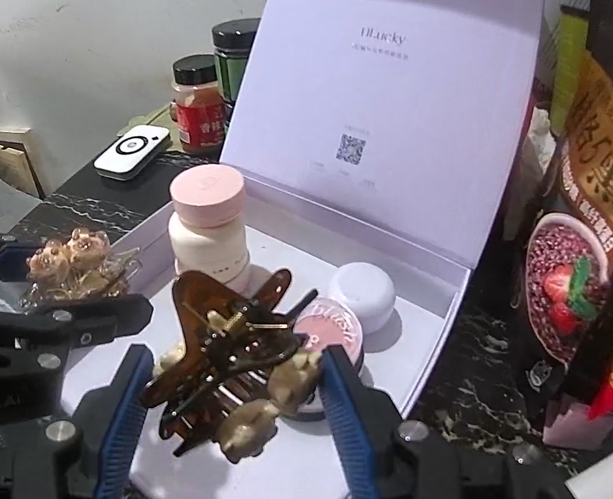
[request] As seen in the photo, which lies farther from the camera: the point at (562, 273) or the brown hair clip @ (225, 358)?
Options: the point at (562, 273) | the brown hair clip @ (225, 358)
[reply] the point at (562, 273)
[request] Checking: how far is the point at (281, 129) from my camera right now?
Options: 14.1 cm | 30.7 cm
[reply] 30.7 cm
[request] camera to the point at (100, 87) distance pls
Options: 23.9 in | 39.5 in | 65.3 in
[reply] 23.9 in
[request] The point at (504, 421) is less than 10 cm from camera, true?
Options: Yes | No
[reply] No
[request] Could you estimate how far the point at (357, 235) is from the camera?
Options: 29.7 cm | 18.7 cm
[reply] 29.7 cm
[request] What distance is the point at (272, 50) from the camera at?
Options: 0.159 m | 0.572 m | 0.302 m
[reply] 0.302 m
